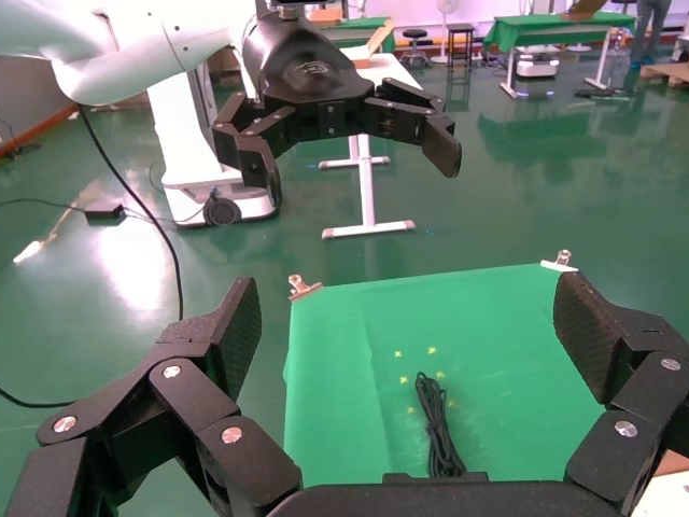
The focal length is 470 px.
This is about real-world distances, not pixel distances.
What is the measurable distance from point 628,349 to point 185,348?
0.103 meters

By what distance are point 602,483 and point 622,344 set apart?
0.049 m

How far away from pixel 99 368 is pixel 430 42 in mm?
3348

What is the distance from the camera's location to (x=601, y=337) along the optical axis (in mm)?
115

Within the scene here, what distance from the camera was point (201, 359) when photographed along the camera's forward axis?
0.108m

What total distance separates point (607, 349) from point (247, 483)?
0.089 m

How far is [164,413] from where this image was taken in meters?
0.098

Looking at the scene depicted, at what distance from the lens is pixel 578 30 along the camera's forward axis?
262.2 cm

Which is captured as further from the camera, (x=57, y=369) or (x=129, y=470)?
(x=57, y=369)

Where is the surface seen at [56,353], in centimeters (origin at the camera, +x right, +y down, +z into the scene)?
(-53.0, 17.6, 89.7)

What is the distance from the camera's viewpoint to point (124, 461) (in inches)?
3.76

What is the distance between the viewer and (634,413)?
0.081 metres

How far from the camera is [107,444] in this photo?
91 mm

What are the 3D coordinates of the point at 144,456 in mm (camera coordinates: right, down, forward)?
(-41, 41, 99)

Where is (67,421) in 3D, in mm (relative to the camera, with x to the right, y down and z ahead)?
(-52, 31, 91)

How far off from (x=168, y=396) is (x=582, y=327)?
10.5 centimetres

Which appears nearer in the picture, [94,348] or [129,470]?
[129,470]

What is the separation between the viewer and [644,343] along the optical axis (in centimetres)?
10.4

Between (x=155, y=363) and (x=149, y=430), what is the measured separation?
16 millimetres

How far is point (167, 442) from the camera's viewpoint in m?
0.101
